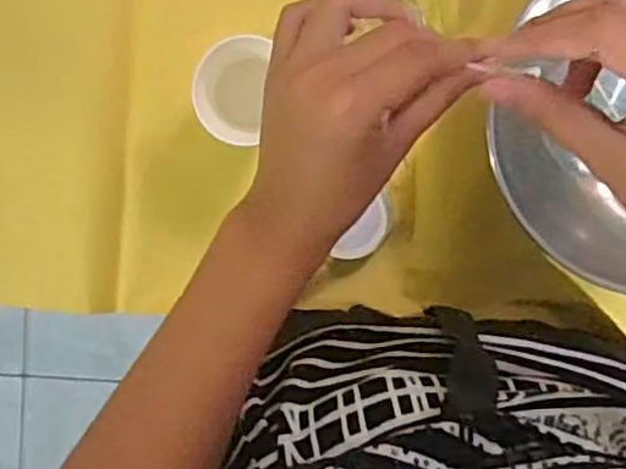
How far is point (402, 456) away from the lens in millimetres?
312

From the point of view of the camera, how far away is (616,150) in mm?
278

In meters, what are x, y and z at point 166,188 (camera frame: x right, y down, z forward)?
(-0.121, -0.039, 0.589)

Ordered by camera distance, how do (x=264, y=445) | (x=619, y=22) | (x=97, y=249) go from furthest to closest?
(x=97, y=249), (x=264, y=445), (x=619, y=22)

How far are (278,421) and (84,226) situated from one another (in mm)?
277

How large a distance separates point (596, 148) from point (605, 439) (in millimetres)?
154

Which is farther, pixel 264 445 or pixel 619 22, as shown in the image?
pixel 264 445

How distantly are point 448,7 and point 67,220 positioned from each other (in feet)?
1.134

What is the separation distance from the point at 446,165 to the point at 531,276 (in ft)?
0.364

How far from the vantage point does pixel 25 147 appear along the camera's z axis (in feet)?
1.860

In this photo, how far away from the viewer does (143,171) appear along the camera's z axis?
58.0 cm

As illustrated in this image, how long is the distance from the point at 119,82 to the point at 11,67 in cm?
8.8

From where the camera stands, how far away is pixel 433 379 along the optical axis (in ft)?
1.269

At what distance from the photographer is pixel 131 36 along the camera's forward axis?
553 mm

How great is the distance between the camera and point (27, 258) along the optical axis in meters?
0.578

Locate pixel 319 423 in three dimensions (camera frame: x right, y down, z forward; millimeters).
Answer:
(2, 93, 379)

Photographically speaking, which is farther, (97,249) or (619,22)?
(97,249)

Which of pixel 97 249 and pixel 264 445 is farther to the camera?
pixel 97 249

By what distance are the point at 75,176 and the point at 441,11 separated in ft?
1.047

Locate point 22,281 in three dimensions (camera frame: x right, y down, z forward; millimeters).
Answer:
(-236, 38, 576)

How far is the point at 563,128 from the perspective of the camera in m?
0.284

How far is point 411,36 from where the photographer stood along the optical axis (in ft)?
1.021

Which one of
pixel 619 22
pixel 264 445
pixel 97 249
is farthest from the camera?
pixel 97 249
